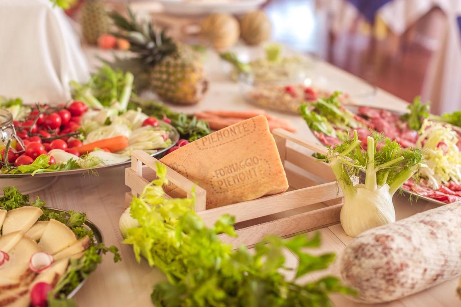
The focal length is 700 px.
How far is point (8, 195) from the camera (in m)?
1.162
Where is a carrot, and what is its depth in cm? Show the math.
Position in the image: (105, 144)
Endpoints: (75, 148), (128, 141)
Size in the image = √((128 - 75)² + (148 - 141)²) = 53 px
True size ≈ 10.3 cm
Depth = focal length × true size / size in the image = 700 × 10.3 / 53 = 136.0 cm
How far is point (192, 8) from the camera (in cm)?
249.4
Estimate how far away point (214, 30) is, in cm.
257.4
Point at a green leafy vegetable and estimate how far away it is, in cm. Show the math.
Position in the image: (218, 259)
Endpoints: (128, 230), (352, 292)
Size in the image = √((352 - 128)² + (292 - 230)²) = 232 px
True size ≈ 31.3 cm
Depth = focal length × true size / size in the image = 700 × 31.3 / 232 = 94.4 cm
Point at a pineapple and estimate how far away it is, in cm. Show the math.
Position in the image: (164, 61)
Endpoints: (116, 13), (200, 98)
Size in the image = √((200 - 116)² + (98 - 13)²) = 120 px
True size ≈ 32.5 cm
Depth = focal length × true size / size in the image = 700 × 32.5 / 120 = 189.6 cm
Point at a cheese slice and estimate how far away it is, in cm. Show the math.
Position in the image: (232, 164)
Endpoints: (161, 161), (280, 158)
Size in the image = √((280 - 161)² + (161 - 158)²) = 119 px
True size ≈ 18.8 cm
Depth = focal length × true size / size in the image = 700 × 18.8 / 119 = 110.6 cm
